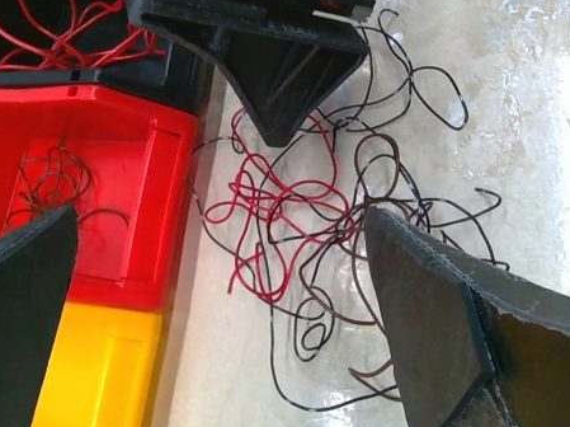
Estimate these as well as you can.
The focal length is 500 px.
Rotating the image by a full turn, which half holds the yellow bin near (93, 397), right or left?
left

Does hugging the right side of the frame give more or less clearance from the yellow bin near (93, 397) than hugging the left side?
more

